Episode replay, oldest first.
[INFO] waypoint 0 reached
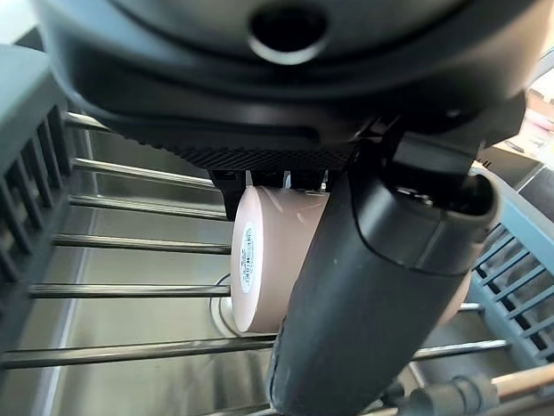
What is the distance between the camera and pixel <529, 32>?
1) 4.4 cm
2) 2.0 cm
1
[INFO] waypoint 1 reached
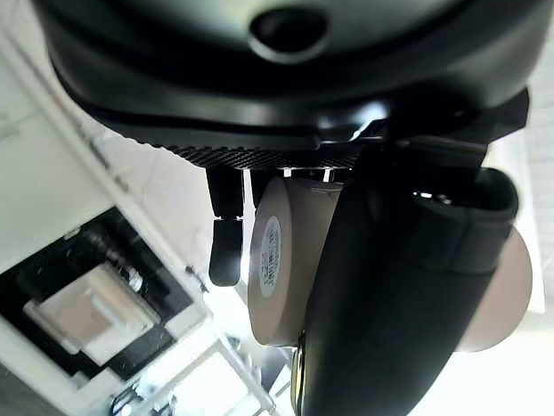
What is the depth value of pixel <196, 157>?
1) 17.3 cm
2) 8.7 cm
2
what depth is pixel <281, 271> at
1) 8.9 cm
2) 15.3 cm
1
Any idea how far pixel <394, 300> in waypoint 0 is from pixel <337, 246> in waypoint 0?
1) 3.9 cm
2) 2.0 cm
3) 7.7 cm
2
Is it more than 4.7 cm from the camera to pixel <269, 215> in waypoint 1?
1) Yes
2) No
1
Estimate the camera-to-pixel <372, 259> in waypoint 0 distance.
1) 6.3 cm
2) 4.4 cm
1
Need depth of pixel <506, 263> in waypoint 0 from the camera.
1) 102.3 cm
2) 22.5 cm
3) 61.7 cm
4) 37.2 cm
2
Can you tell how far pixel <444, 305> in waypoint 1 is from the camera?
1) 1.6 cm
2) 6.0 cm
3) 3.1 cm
2
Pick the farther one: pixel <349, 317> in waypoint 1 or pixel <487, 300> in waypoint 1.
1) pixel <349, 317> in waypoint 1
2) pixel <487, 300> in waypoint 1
2
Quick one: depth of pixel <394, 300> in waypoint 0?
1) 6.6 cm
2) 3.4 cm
1
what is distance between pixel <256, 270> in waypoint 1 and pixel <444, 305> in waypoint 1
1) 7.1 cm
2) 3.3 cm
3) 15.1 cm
1
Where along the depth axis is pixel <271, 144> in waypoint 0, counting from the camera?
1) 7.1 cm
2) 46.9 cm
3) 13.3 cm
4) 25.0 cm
1
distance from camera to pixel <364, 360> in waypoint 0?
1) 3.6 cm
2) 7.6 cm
2
